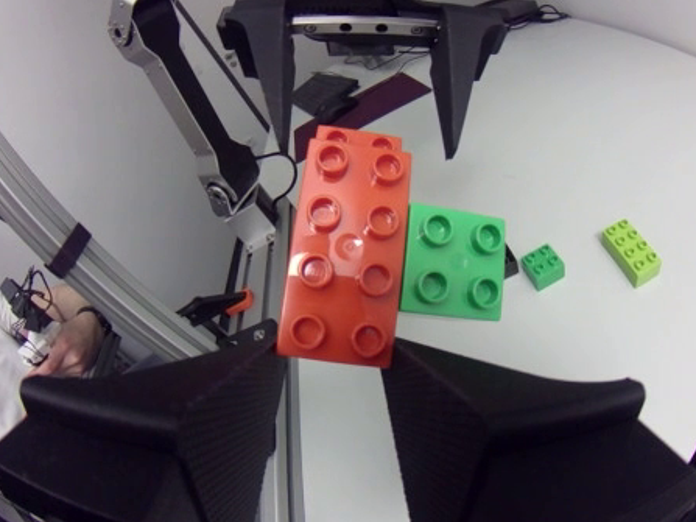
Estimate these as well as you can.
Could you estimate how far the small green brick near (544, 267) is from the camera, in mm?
roughly 277 mm
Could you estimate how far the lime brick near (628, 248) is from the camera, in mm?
roughly 234 mm
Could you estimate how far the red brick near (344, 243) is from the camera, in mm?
roughly 96 mm
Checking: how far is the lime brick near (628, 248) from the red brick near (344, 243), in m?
roughly 0.287 m
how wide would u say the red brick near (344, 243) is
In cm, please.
roughly 3.0 cm
